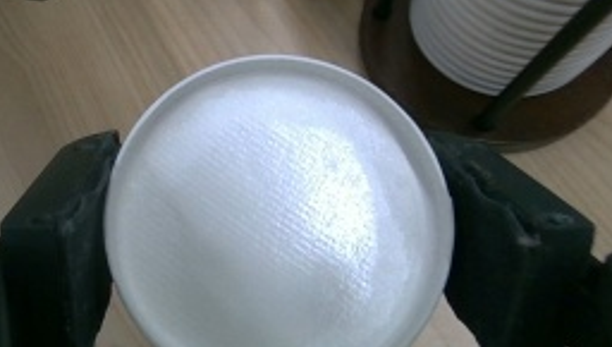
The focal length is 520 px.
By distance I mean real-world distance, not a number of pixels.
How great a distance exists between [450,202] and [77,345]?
0.058 m

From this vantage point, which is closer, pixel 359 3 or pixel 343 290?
pixel 343 290

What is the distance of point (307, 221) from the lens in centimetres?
8.1

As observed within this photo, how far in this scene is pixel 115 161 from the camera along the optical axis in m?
0.079

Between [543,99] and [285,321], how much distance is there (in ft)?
0.597

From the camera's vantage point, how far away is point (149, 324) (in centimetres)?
7.6

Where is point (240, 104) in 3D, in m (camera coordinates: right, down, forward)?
(-0.011, -0.011, 0.083)

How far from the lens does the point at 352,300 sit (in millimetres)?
79

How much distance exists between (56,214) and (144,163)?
0.061ft

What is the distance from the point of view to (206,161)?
82 mm

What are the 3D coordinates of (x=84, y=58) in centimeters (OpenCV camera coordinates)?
(-10.7, -5.5, 23.7)

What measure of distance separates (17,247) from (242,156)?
0.115ft

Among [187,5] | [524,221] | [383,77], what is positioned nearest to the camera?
[524,221]

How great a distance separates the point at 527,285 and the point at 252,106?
4.6 centimetres

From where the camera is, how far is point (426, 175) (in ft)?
0.275

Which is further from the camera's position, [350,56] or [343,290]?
[350,56]

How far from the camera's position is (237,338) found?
77mm

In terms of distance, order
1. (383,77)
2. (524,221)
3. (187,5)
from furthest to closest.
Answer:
(187,5)
(383,77)
(524,221)

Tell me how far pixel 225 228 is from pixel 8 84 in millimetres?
207

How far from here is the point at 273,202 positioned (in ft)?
0.266

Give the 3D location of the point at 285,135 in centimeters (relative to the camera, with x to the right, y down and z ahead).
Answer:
(-0.3, -0.6, 8.3)

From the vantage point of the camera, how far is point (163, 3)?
0.247 meters

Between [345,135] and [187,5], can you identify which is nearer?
[345,135]
